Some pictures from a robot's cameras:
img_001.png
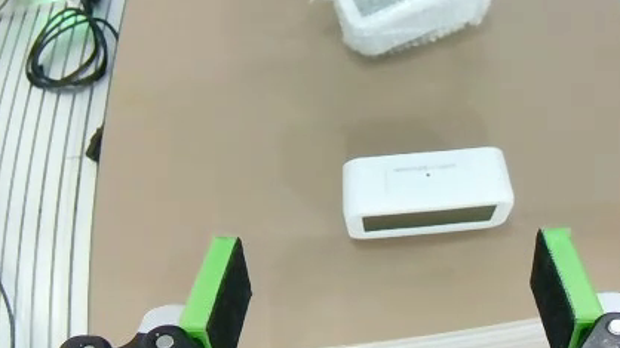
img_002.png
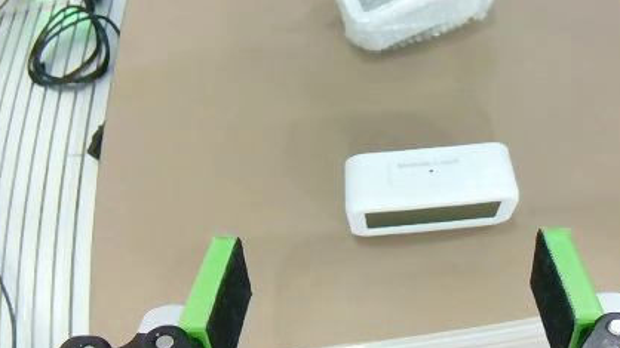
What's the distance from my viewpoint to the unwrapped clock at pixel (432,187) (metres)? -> 0.405
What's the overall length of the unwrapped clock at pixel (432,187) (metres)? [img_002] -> 0.131
